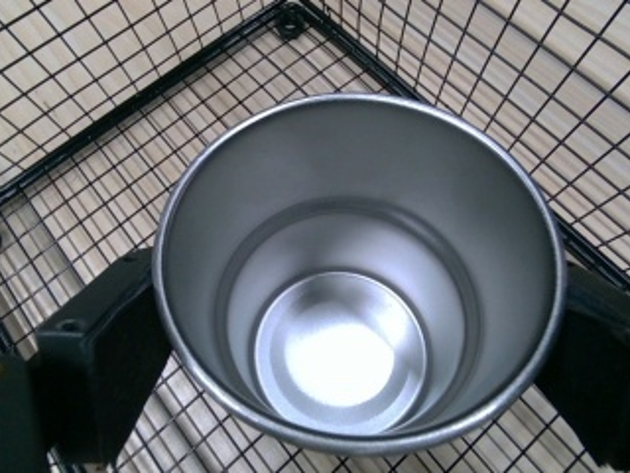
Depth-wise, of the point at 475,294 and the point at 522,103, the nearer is the point at 475,294.
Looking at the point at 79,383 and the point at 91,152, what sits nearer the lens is the point at 79,383.
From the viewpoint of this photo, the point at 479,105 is 20.2cm away.
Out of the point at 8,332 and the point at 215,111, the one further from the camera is the point at 215,111.
